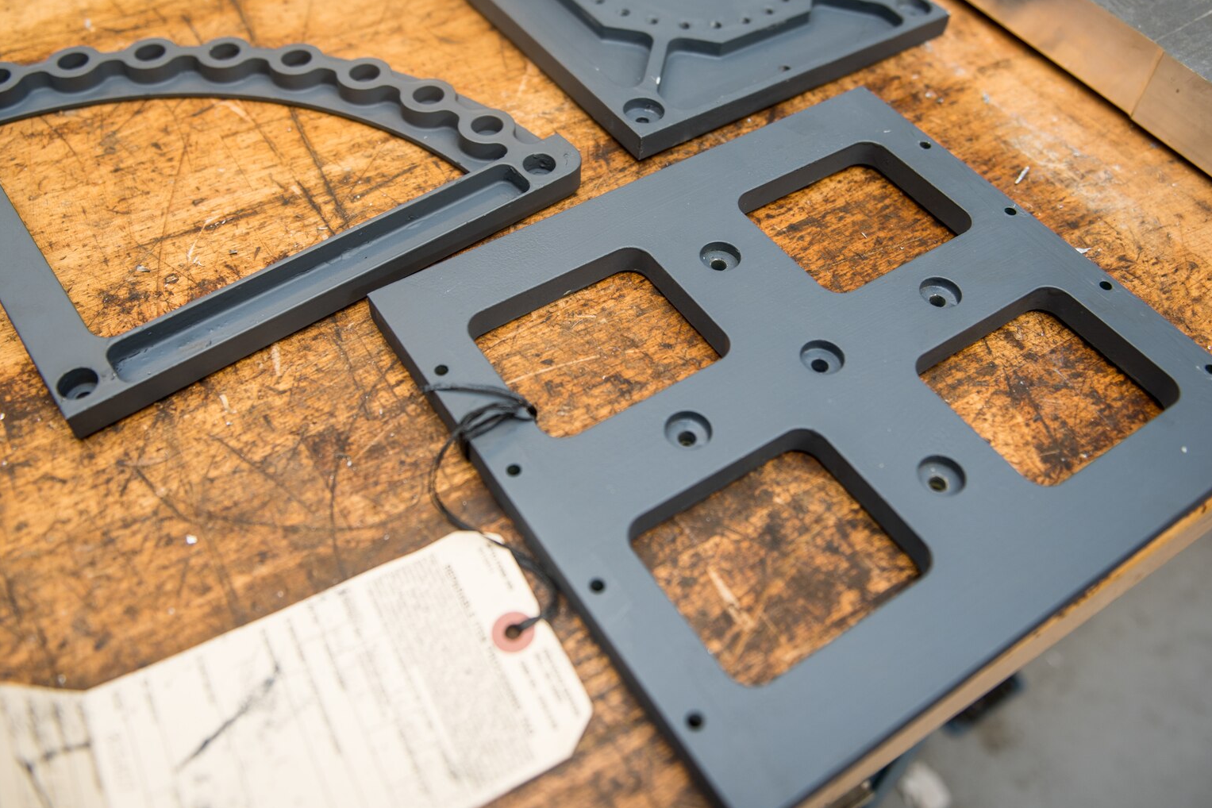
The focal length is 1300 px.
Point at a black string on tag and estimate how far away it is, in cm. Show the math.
Position in the image: (475, 429)
Edge pixels: (465, 385), (532, 626)
Size in the image = √((532 − 465)² + (626 − 385)²) = 250 px
Physical size ≈ 8.9 cm
Distance = focal length × physical size / size in the image = 1300 × 8.9 / 250 = 46.3 cm
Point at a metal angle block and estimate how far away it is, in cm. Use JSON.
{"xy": [267, 291], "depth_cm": 50.7}
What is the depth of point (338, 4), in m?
0.624
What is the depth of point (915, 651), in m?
0.424
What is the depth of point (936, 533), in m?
0.448
